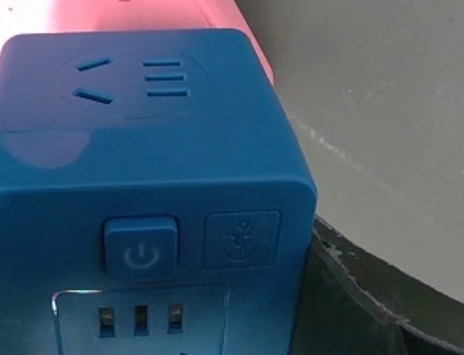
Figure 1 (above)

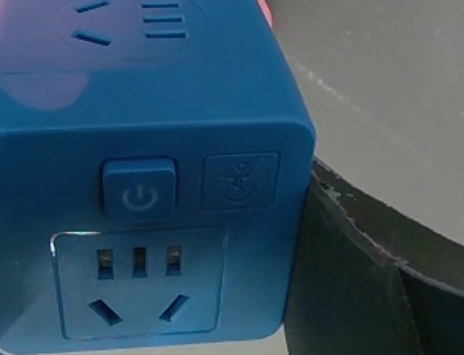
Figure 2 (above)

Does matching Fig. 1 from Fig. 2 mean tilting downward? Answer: no
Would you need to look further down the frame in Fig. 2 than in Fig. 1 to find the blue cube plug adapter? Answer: no
